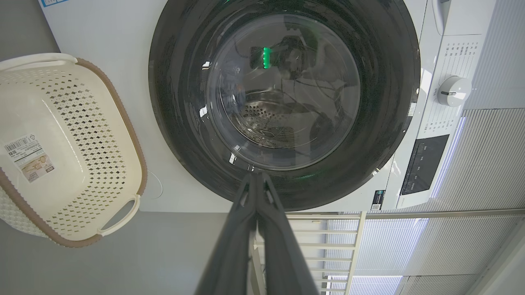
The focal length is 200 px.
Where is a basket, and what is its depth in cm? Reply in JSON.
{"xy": [82, 123], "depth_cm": 39.0}
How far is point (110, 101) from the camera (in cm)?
37.5
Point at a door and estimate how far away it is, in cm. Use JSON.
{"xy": [176, 102], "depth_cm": 35.1}
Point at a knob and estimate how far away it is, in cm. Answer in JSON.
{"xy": [453, 91], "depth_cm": 31.6}
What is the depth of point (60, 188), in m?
0.373
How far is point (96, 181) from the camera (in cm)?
42.0
